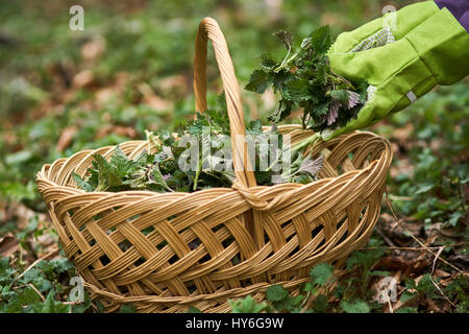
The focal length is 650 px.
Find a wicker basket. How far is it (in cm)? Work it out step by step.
Pixel: (215, 218)
Endpoints: (62, 243), (384, 184)
Span in the image = √((384 - 62)² + (243 - 184)²) = 327 px
Physical span ≈ 37.0 cm
Distance from the camera = focal length × physical span / span in the image = 650 × 37.0 / 327 = 73.5 cm
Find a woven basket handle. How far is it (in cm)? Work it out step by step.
Pixel: (229, 93)
Endpoints: (202, 20), (248, 185)
Span in the image = √((248 - 202)² + (185 - 20)²) = 171 px
Physical span ≈ 19.2 cm
Distance from the camera = focal length × physical span / span in the image = 650 × 19.2 / 171 = 73.0 cm
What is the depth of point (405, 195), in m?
1.021
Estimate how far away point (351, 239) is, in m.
0.771
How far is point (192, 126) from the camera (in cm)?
79.8
